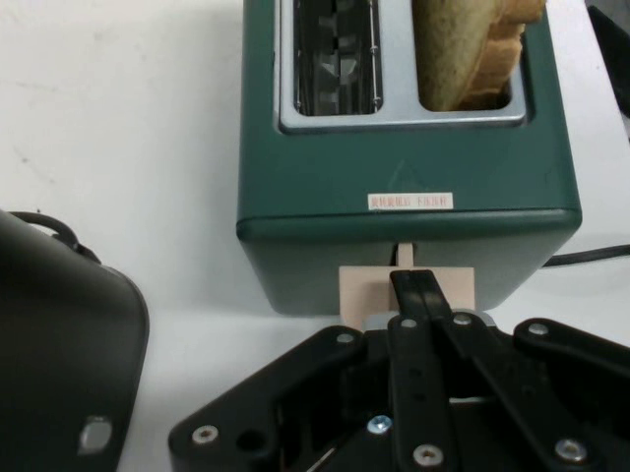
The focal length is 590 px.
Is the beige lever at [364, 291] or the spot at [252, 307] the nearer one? The beige lever at [364, 291].
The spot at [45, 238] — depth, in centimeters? 27.0 cm.
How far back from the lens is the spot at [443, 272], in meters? 0.216 m.
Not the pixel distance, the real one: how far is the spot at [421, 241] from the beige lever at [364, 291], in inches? 1.1 in.
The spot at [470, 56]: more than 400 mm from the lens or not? Nope.
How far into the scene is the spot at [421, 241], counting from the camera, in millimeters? 216 mm.
